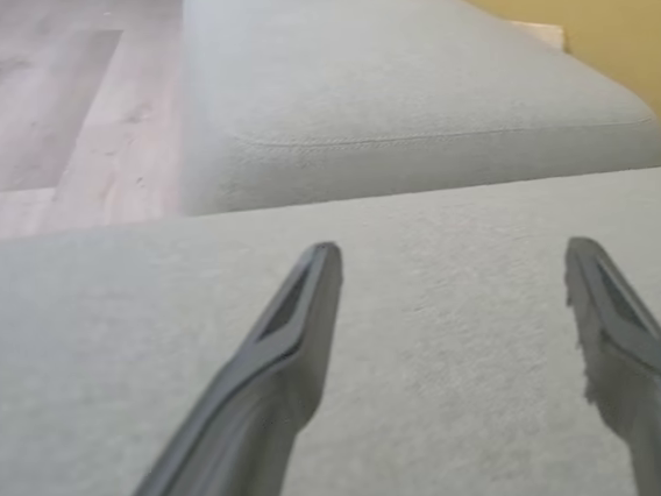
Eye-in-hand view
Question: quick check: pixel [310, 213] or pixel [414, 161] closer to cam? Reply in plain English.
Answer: Pixel [310, 213] is in front.

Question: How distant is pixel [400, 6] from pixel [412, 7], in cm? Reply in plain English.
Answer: They're about 2 cm apart.

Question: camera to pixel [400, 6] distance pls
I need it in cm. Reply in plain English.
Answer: 92 cm.

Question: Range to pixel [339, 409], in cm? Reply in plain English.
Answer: Its depth is about 22 cm.

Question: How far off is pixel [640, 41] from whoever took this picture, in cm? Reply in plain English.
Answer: Pixel [640, 41] sits about 72 cm away.

